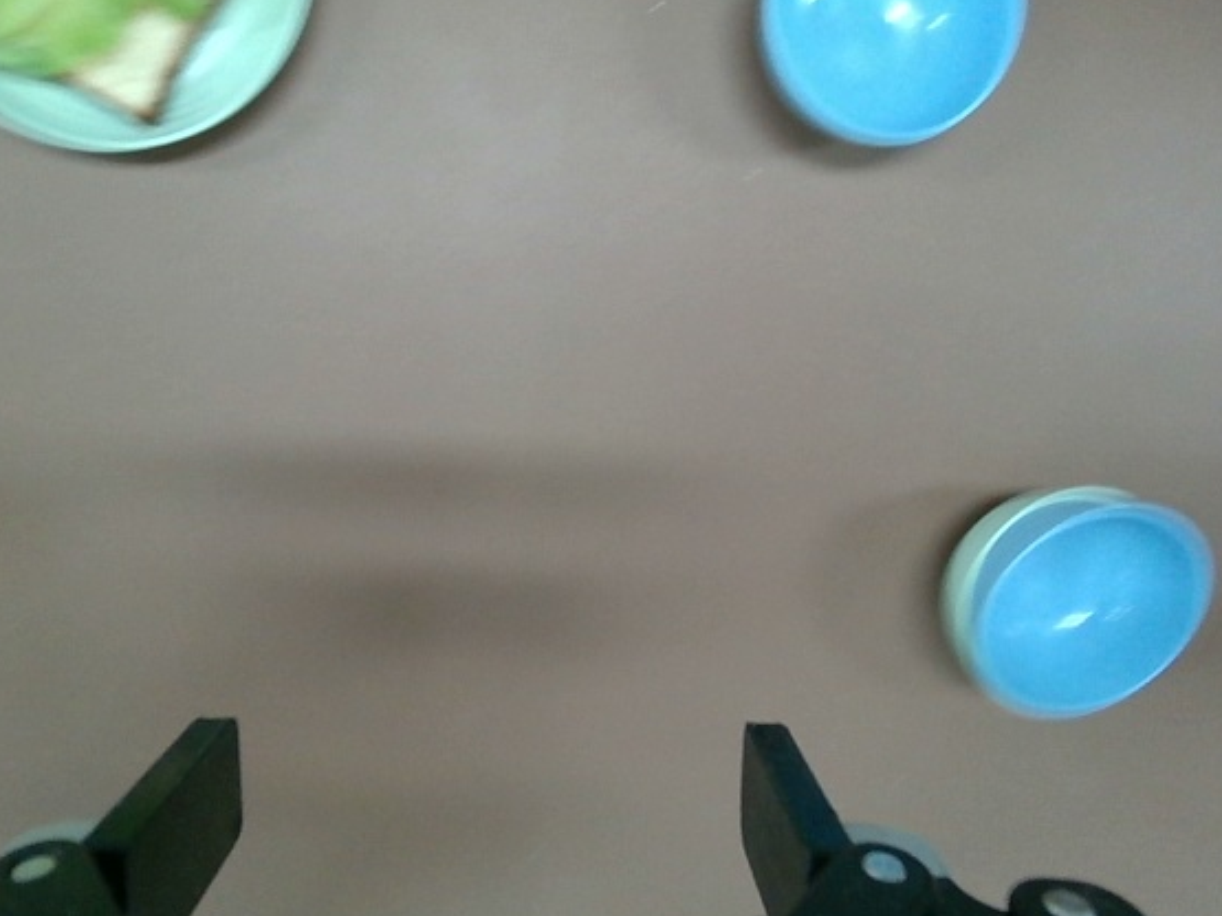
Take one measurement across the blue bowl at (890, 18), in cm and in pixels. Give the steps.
Real span ≈ 13.6 cm
Opposite edges: (760, 14), (1024, 14)
Apparent span = 1024 − 760 = 264 px
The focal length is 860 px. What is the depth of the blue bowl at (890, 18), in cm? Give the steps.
Distance = focal length × real span ÷ apparent span = 860 × 13.6 ÷ 264 = 44.3 cm
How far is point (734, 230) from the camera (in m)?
0.486
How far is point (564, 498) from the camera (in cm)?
49.8
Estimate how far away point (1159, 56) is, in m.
0.497
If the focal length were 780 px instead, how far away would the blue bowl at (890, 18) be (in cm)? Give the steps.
Distance = focal length × real span ÷ apparent span = 780 × 13.6 ÷ 264 = 40.2 cm
